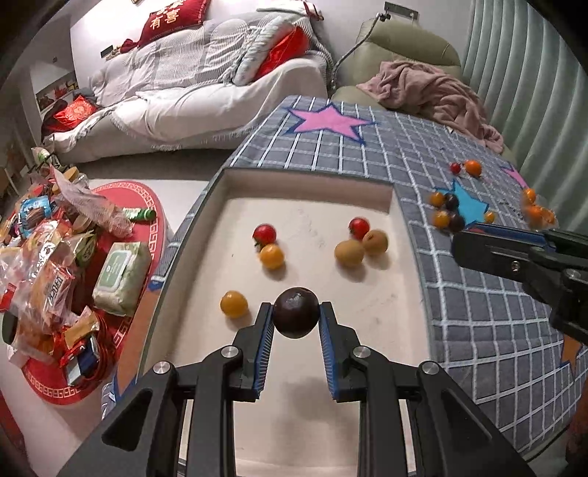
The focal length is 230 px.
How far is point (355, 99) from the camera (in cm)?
72.4
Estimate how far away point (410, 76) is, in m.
0.651
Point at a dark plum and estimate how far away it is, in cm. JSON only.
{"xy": [296, 312], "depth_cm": 10.5}
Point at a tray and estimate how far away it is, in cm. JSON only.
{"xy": [309, 176], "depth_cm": 25.1}
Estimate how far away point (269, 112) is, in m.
0.826
